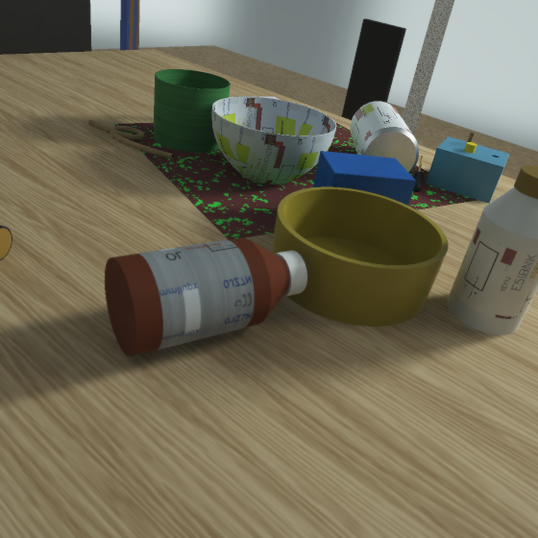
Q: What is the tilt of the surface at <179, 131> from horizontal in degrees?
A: approximately 89°
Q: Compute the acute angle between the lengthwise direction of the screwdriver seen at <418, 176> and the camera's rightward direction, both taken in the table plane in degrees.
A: approximately 73°
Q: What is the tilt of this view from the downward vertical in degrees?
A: approximately 59°
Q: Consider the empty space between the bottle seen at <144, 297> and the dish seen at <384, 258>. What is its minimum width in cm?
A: approximately 0.4 cm
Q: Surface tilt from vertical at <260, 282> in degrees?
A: approximately 33°
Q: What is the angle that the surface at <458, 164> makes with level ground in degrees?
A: approximately 90°
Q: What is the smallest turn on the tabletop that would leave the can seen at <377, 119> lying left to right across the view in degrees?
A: approximately 88°
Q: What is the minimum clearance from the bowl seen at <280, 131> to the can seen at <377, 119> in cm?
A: approximately 4.5 cm
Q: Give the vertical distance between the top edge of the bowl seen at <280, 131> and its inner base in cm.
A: approximately 6.0 cm
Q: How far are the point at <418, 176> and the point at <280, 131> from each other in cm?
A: approximately 17.2 cm
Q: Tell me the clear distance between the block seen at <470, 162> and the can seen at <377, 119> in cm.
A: approximately 2.4 cm
